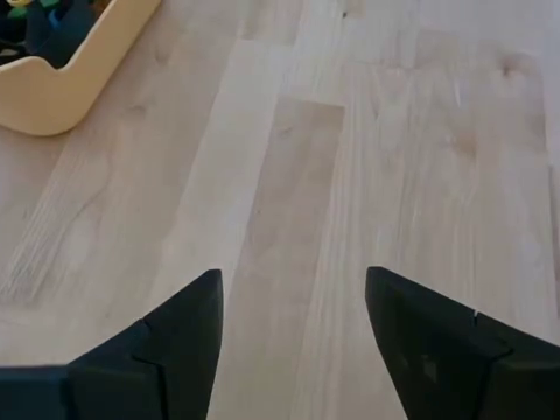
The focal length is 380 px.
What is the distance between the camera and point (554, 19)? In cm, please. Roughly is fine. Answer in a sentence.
The depth of point (554, 19) is 31 cm.
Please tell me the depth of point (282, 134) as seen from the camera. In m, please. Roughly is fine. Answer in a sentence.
Point (282, 134) appears at a camera distance of 0.26 m.
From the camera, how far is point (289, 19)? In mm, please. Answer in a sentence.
In camera coordinates, point (289, 19) has a depth of 305 mm.
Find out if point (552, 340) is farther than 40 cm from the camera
no
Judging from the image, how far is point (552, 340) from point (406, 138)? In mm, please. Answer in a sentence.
A string stretched from point (552, 340) to point (406, 138) would measure 144 mm.
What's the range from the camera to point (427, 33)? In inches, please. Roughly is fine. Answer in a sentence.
Looking through the camera, point (427, 33) is about 12 in away.
